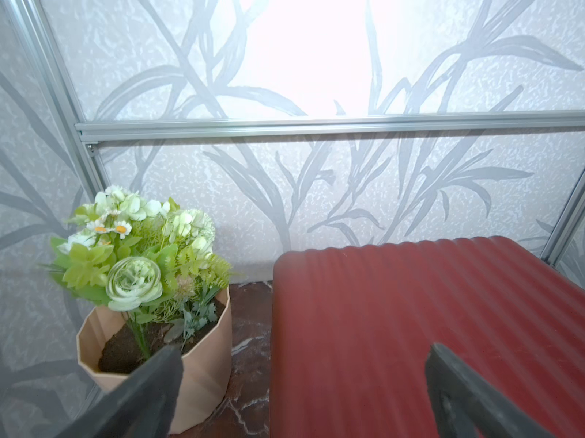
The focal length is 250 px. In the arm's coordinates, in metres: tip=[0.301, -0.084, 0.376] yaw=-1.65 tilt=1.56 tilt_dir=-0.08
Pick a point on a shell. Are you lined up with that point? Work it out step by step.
Shell: pixel (427, 323)
Where the gripper would land if it went straight down: below the picture
Offset right in the picture ≈ 0.136 m
Offset up in the picture ≈ 0.123 m
Picture right, in the arm's axes = (cos(yaw), sin(yaw)) = (cos(-1.65), sin(-1.65)) = (-0.079, -0.997)
Picture up, in the arm's axes = (-sin(yaw), cos(yaw)) = (0.997, -0.079)
Move = offset right * picture right + offset up * picture up = 0.136 * (-0.079, -0.997) + 0.123 * (0.997, -0.079) = (0.112, -0.145) m
Goal = tip + move = (0.301, -0.084) + (0.112, -0.145) = (0.413, -0.229) m
Length of the move = sqrt(0.112^2 + (-0.145)^2) = 0.183 m
Lined up (within 0.02 m)? 0.183 >= 0.02, so no
